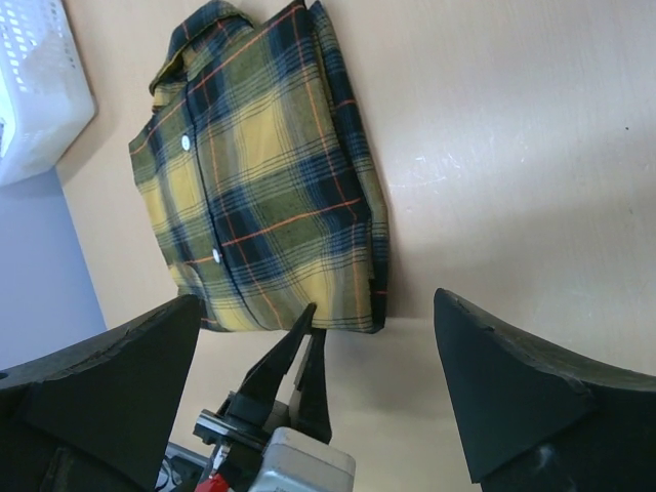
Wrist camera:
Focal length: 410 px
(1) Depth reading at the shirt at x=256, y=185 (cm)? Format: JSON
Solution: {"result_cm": 32.0}
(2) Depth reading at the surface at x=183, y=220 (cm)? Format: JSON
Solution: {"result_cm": 40.0}
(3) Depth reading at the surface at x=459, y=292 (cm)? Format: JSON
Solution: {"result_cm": 27.0}
